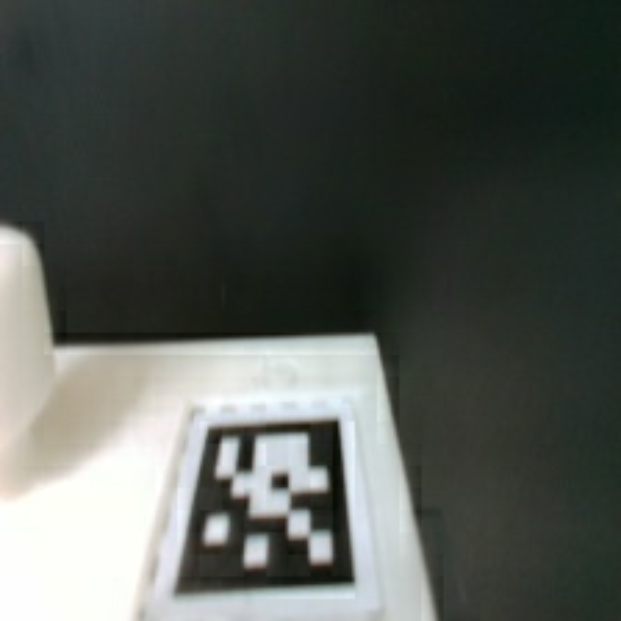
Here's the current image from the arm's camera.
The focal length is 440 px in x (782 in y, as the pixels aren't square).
<question>How far from the camera would you say pixel (555, 453) is?</question>
<answer>10.9 cm</answer>
<question>If I'm looking through this camera, how far away is pixel (217, 320)?</question>
<answer>9.8 cm</answer>
<question>If you stretched a string from pixel (497, 234) straight to pixel (217, 320), how long would it be?</question>
<answer>6.3 cm</answer>
<question>Range to pixel (142, 317)?</question>
<answer>9.8 cm</answer>
<question>Tell me how far into the scene pixel (569, 73) sits, measured from the camera.</question>
<answer>9.0 cm</answer>
